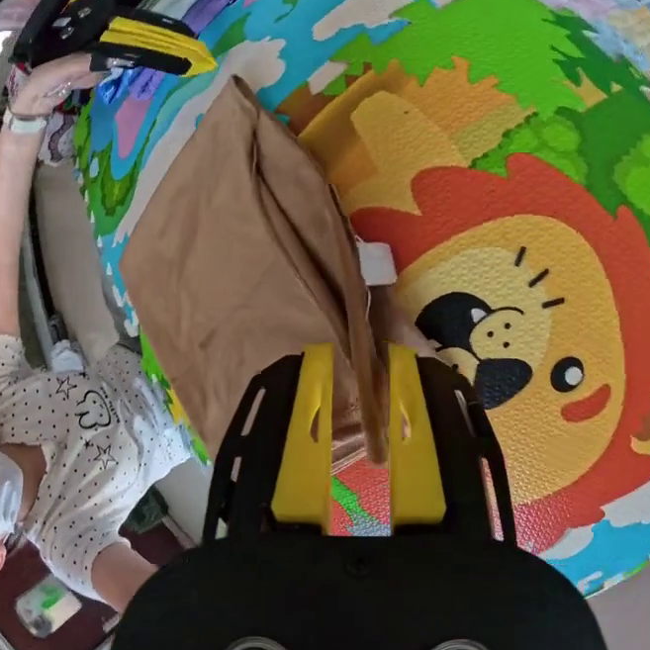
Prompt: whats closer to the camera the spot at (x=598, y=426) or the spot at (x=166, y=145)
Response: The spot at (x=598, y=426) is nearer.

Prompt: Seen from the camera, which is farther off, the spot at (x=507, y=183) or the spot at (x=393, y=120)?
Response: The spot at (x=393, y=120) is farther.

Prompt: In this image, is the spot at (x=396, y=299) over 30 inches away from the camera? (Y/N)
Response: N.

Prompt: Please tell me the depth of the spot at (x=557, y=560) as seen from the camera. Round it.
Response: The spot at (x=557, y=560) sits about 9 inches away.

Prompt: depth from camera for the spot at (x=521, y=405)
Round it.
Response: Its depth is about 10 inches.

Prompt: How far off is the spot at (x=521, y=405) from the spot at (x=557, y=560)? Round it.
Response: About 12 inches, straight-line.

Prompt: how far between the spot at (x=393, y=120) and the spot at (x=166, y=145)
Round it.
Response: Estimated: 16 inches.

